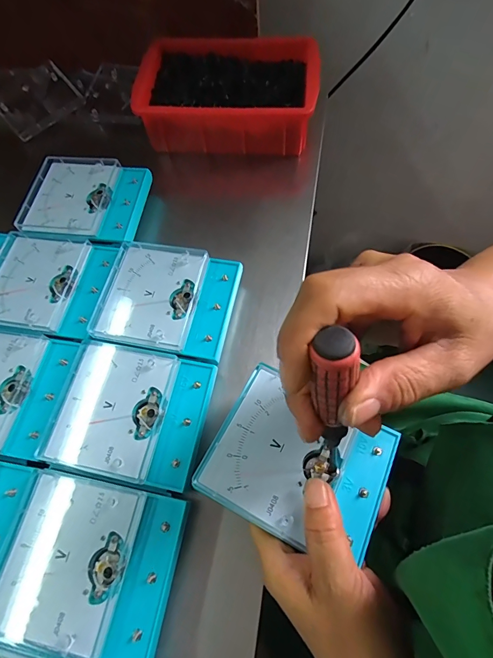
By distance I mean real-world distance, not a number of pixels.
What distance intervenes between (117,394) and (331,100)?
26.13 inches

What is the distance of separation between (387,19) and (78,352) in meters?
0.73

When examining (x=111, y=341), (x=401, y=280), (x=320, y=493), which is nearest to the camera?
(x=401, y=280)

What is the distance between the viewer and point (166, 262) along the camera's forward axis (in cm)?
33.6

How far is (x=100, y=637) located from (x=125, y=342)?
0.20 metres

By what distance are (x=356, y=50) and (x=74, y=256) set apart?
70.5 cm

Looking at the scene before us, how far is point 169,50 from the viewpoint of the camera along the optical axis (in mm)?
440

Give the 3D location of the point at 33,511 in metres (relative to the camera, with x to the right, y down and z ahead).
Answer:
(-0.150, 0.128, 0.254)

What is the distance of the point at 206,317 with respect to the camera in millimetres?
317

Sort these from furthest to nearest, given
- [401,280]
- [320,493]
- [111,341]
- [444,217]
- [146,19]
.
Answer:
[444,217]
[146,19]
[111,341]
[320,493]
[401,280]

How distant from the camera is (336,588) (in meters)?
0.19

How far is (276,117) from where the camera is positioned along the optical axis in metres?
0.39

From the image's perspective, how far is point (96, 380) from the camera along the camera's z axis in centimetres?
29.3

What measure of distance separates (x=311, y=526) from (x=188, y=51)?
51.5cm

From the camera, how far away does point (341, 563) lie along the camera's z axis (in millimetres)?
194

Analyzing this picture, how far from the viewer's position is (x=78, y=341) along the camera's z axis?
312mm

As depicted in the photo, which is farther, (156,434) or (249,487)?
(156,434)

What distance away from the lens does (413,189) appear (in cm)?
79.2

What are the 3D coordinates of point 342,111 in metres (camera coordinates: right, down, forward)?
(0.182, -0.412, 0.683)

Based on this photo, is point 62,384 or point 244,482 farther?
point 62,384

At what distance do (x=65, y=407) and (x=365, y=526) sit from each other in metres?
0.23

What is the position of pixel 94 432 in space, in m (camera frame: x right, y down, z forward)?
(-0.116, 0.079, 0.275)

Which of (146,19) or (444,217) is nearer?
(146,19)
